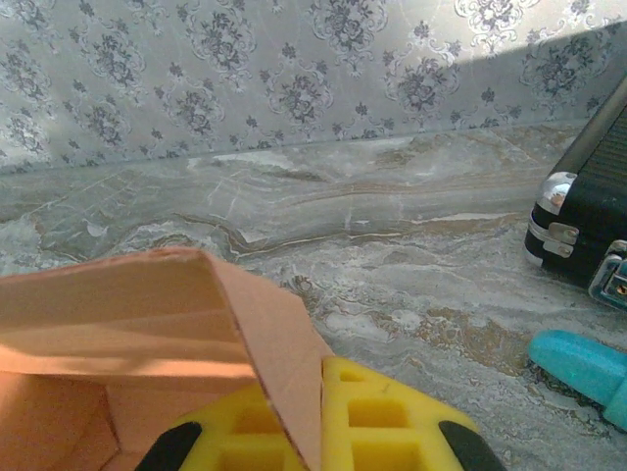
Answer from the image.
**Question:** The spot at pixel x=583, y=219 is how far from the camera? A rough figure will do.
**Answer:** 7 inches

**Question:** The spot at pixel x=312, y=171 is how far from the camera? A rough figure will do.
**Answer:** 14 inches

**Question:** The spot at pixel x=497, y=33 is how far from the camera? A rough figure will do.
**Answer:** 12 inches

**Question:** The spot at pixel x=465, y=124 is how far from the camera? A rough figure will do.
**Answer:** 14 inches

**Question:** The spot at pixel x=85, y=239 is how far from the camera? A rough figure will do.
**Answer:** 14 inches

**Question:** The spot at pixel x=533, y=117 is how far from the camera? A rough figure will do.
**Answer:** 14 inches

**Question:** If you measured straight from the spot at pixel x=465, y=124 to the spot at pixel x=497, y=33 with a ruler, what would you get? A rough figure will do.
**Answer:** 3 inches

